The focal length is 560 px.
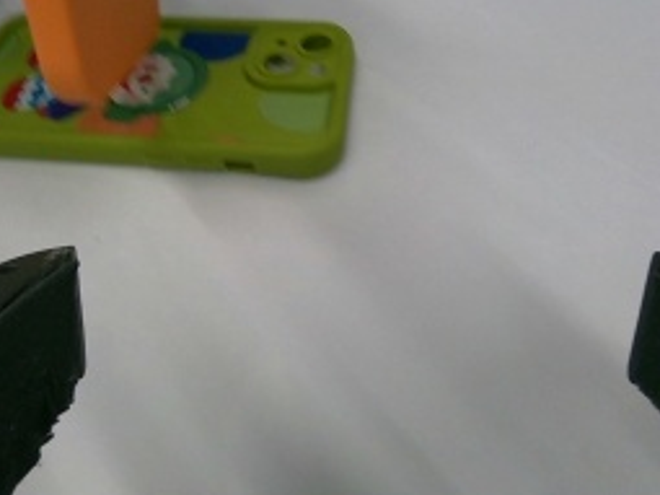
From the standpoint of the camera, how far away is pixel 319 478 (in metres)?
0.143

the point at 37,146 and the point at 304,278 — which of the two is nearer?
the point at 304,278

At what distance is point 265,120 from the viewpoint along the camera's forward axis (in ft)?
0.650

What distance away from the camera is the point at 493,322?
6.58 inches

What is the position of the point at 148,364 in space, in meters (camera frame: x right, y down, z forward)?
(-0.052, 0.033, 0.160)

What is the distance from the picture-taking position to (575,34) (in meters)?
0.243

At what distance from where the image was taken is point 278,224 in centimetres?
18.7

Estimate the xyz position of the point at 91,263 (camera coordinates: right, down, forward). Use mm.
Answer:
(-77, 5, 178)

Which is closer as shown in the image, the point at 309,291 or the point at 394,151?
the point at 309,291

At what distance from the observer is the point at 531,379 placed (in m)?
0.158

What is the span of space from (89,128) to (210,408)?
111mm

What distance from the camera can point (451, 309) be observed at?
0.169m

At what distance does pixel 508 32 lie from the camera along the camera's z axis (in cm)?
24.4

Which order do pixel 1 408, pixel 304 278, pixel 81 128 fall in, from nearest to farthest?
pixel 1 408, pixel 304 278, pixel 81 128

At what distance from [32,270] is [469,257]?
0.440ft

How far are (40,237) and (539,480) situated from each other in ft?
0.544

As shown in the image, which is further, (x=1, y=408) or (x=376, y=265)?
(x=376, y=265)

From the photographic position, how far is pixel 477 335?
0.540ft

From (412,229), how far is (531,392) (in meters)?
0.060

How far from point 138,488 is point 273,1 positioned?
214mm

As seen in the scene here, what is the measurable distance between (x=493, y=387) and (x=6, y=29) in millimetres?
234

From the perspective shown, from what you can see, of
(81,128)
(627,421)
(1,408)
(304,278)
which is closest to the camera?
(1,408)

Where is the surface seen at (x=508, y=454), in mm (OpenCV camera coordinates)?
(45, 52, 146)
